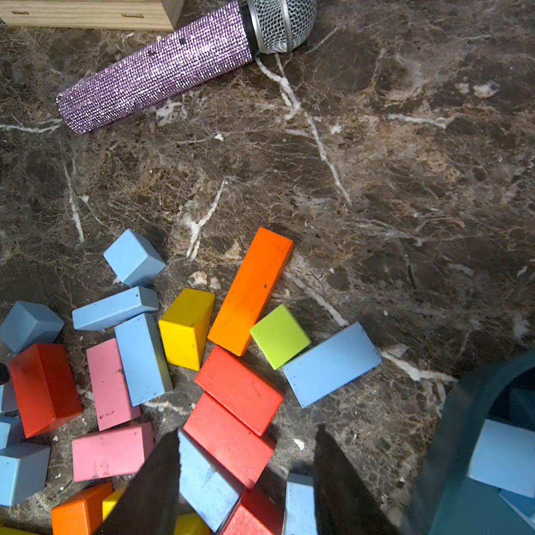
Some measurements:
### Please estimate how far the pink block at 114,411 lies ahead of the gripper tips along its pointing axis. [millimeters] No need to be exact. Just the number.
97

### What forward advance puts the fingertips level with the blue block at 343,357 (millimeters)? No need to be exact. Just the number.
94

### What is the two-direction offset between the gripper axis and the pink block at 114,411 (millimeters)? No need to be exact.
left by 99; down by 100

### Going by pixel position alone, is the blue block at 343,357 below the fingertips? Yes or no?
no

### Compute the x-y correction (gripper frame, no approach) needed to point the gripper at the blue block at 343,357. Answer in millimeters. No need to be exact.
right by 65; down by 47

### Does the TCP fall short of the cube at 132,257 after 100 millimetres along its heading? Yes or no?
yes

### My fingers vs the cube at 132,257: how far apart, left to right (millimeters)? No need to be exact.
left by 88

